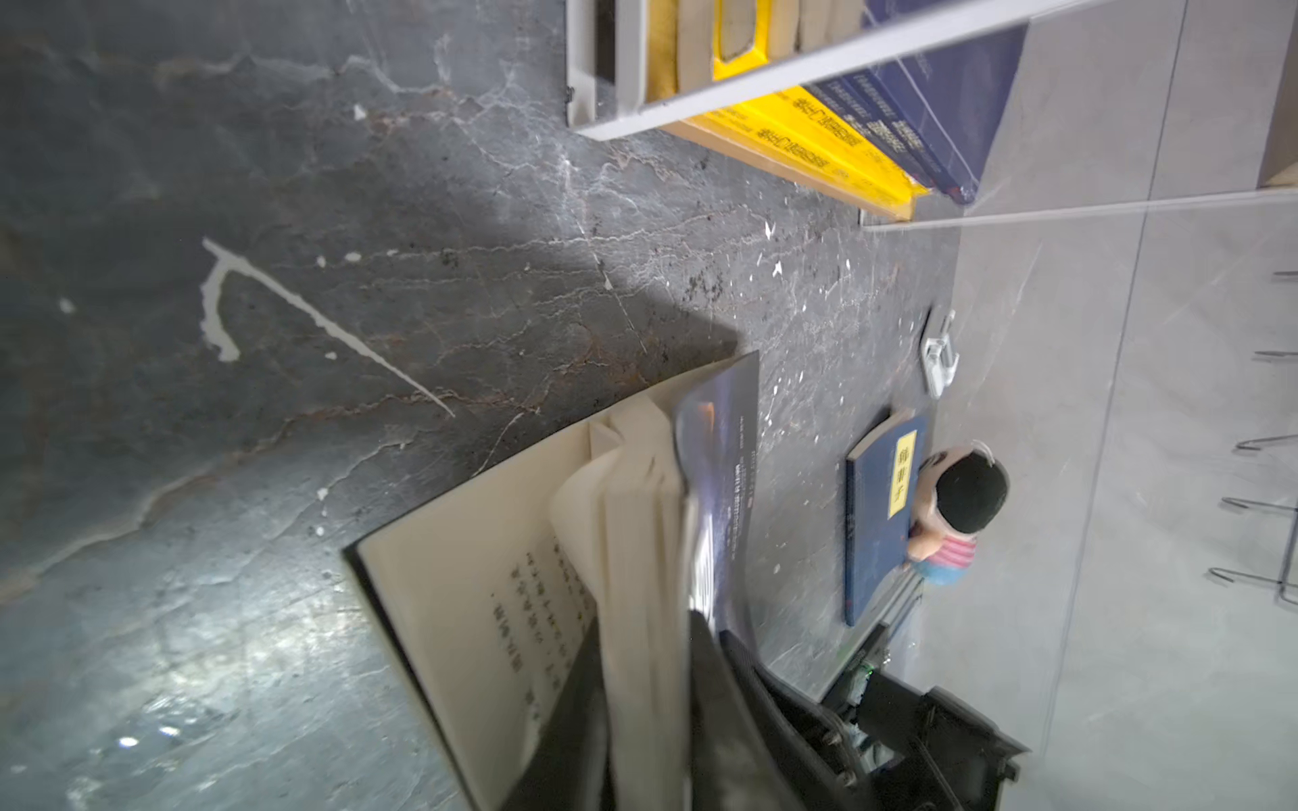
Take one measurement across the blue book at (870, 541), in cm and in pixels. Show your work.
True span ≈ 20.5 cm
Opposite edges: (857, 620), (891, 416)
Apparent span = √((891 − 857)² + (620 − 416)²) = 207 px
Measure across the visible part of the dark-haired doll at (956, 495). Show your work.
True span ≈ 17.3 cm
Opposite edges: (916, 568), (984, 445)
Apparent span = √((984 − 916)² + (568 − 445)²) = 141 px
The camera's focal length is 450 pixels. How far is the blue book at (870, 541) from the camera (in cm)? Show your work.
Depth = focal length × true span ÷ apparent span = 450 × 20.5 ÷ 207 = 44.6 cm
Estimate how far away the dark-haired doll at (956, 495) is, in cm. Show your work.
Depth = focal length × true span ÷ apparent span = 450 × 17.3 ÷ 141 = 55.2 cm
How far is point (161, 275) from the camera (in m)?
0.097
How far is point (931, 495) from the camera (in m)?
0.556
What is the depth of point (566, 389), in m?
0.178
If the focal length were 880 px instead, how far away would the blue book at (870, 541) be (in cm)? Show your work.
Depth = focal length × true span ÷ apparent span = 880 × 20.5 ÷ 207 = 87.1 cm
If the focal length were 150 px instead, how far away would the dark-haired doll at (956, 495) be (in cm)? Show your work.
Depth = focal length × true span ÷ apparent span = 150 × 17.3 ÷ 141 = 18.4 cm
